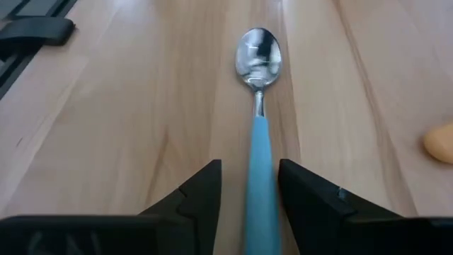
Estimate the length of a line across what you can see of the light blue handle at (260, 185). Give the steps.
Real size ≈ 1.2 cm
Edge pixels: (247, 185), (275, 185)
Apparent size = 275 − 247 = 28 px
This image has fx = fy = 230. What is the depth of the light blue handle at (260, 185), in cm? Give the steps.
Distance from the camera = focal length × real size / apparent size = 230 × 1.2 / 28 = 9.9 cm
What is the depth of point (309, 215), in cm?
7.5
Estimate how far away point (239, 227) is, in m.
0.093
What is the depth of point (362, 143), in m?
0.109
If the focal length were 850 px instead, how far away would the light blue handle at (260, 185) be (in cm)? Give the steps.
Distance from the camera = focal length × real size / apparent size = 850 × 1.2 / 28 = 36.4 cm
